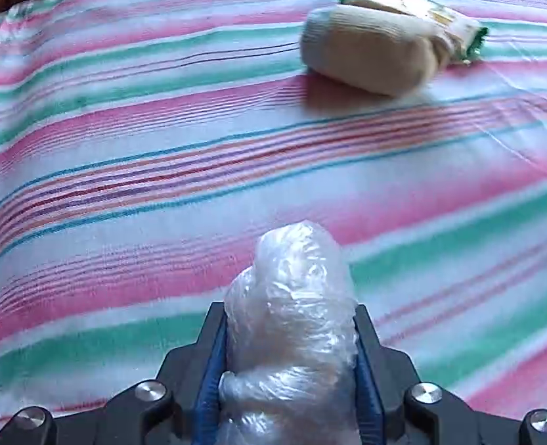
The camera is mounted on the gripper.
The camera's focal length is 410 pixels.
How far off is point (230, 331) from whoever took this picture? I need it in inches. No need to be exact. About 4 inches
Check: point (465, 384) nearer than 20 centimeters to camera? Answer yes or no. Yes
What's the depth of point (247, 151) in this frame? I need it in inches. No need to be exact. About 7 inches
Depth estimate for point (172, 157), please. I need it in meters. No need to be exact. About 0.17 meters
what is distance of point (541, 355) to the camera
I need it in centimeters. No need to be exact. About 12 centimeters
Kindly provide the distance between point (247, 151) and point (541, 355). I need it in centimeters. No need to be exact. About 15 centimeters
